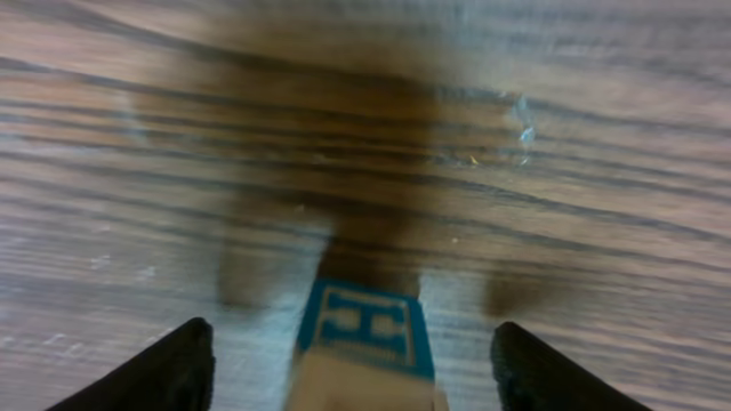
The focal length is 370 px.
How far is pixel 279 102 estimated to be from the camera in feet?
0.28

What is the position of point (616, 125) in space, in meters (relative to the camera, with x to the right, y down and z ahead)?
(0.059, -0.018, 0.085)

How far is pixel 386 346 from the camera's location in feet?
0.26

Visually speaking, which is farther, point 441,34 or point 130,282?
point 130,282

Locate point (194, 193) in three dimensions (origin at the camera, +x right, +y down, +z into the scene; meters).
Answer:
(-0.043, -0.003, 0.095)

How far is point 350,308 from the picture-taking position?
0.09m

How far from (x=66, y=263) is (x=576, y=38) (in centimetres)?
14.2

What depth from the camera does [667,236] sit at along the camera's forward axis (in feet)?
0.31

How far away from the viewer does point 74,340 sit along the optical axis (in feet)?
0.37

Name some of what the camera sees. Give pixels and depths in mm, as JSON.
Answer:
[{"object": "tower", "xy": [366, 329], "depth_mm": 84}]

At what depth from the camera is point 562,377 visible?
6.5 cm

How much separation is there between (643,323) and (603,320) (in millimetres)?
11

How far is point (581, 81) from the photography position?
8.3 cm

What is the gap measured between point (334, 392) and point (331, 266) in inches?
1.44

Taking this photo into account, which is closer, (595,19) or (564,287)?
(595,19)

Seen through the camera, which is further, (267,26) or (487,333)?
(487,333)

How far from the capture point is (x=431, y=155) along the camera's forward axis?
9.0 cm

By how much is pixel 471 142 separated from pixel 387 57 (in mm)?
28
